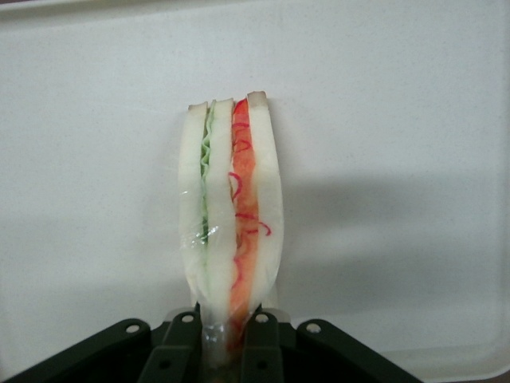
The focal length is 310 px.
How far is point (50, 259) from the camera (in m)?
0.21
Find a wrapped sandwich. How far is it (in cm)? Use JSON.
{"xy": [232, 216], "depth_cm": 13.3}
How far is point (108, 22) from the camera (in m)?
0.18
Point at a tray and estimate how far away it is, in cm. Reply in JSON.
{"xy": [398, 120], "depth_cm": 19.2}
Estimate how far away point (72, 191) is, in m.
0.20
